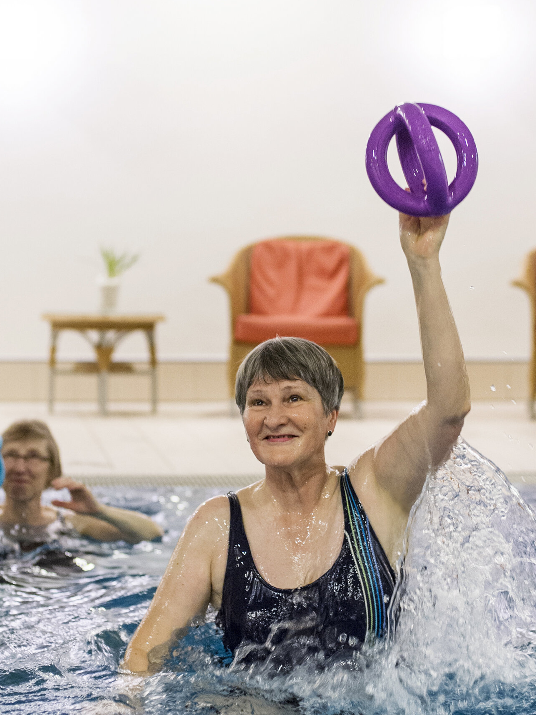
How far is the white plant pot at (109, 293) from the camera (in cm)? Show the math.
Edge pixels: (109, 277), (109, 314)
Actual span: about 25.0 cm
Span in the image = 314 - 277 = 37 px
Focal length: about 1190 px
Depth = focal length * actual span / span in the image = 1190 * 25.0 / 37 = 804.1 cm
